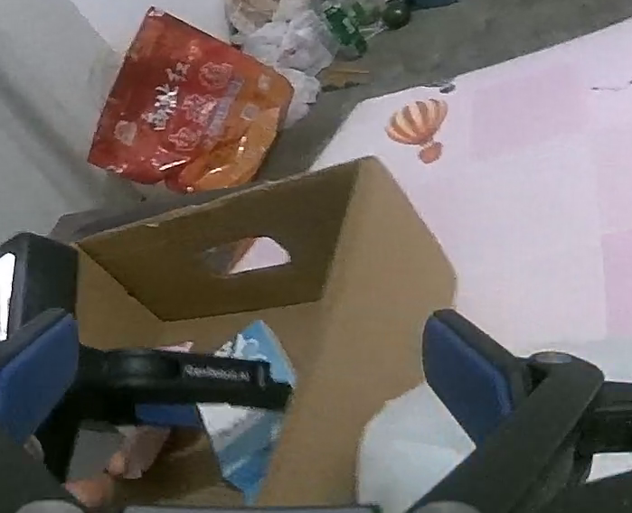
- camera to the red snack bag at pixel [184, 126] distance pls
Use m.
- 1.687m
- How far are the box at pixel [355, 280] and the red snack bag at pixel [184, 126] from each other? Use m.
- 1.443m
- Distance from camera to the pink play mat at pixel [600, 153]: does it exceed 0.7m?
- no
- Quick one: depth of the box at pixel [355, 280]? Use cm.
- 33.1cm
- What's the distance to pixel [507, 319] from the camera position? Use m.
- 0.412m
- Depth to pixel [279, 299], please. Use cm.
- 50.7cm
